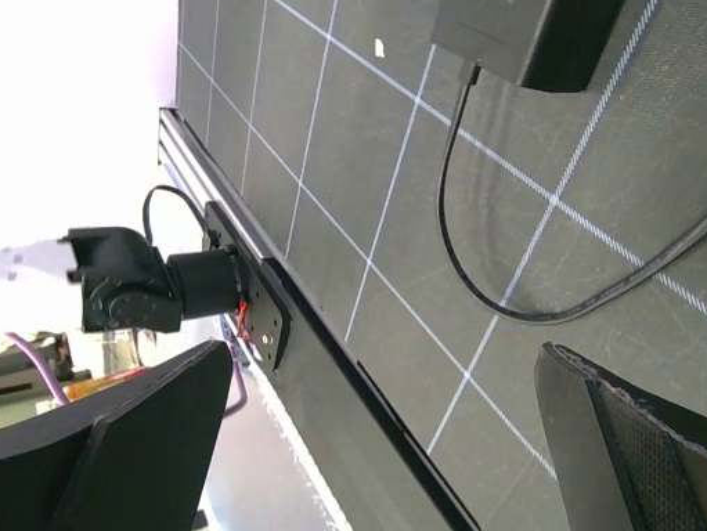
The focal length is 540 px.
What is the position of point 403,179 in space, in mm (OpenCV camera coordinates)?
(29, -50, 315)

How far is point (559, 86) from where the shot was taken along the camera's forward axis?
200 millimetres

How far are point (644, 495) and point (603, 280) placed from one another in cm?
14.4

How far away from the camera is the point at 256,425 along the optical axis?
0.565 m

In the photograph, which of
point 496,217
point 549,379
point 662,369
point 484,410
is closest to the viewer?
point 549,379

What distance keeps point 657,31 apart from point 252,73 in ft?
1.174

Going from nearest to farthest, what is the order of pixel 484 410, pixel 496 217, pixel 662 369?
pixel 662 369 < pixel 496 217 < pixel 484 410

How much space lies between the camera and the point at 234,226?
54.2cm

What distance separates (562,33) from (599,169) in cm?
5.4

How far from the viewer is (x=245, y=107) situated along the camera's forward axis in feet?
1.623

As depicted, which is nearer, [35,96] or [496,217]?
[496,217]

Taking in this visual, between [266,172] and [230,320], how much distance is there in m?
0.196

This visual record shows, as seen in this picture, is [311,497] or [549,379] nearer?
[549,379]

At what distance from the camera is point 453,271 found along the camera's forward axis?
0.288 m

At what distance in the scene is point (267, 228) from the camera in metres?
0.488

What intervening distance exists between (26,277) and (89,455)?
0.386m

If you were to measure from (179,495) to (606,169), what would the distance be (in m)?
0.184

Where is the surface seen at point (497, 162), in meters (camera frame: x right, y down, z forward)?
(0.068, -0.048, 0.253)

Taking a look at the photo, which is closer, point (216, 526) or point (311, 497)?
point (311, 497)

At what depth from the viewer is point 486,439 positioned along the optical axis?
0.281 meters

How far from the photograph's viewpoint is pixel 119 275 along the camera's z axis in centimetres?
43.9

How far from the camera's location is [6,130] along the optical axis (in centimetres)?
66.2

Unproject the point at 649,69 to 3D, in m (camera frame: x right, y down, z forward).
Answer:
(0.105, -0.070, 0.187)
